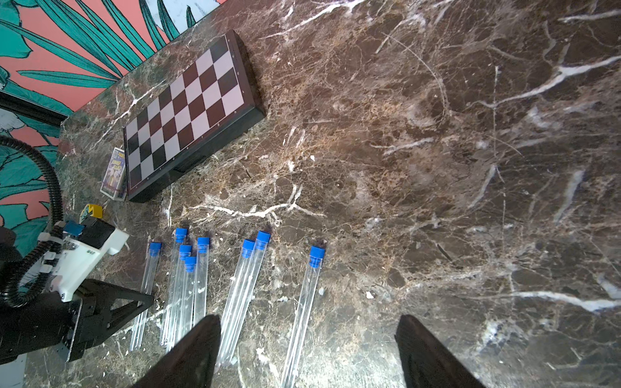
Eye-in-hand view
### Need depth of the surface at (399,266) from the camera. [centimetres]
21.1 centimetres.

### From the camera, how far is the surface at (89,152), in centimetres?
I'd estimate 52.4 centimetres.

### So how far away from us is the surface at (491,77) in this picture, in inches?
Looks like 8.0 inches.

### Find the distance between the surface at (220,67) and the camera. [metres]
I'd estimate 0.323 metres.

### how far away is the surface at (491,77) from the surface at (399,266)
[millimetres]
I get 188 millimetres.

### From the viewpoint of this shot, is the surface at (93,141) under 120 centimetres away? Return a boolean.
True

